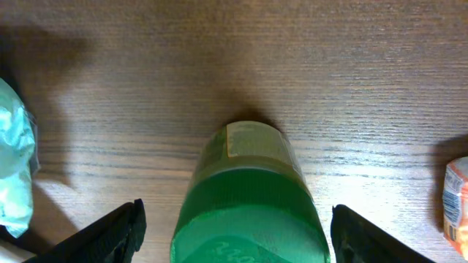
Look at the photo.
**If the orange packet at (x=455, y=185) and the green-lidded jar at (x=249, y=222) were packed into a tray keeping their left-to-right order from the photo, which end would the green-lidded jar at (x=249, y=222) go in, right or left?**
Left

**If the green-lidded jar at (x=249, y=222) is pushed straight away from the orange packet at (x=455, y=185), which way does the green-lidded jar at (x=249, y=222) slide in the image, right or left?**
Left

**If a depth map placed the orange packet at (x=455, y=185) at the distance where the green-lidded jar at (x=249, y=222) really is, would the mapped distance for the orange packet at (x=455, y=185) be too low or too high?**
Too low

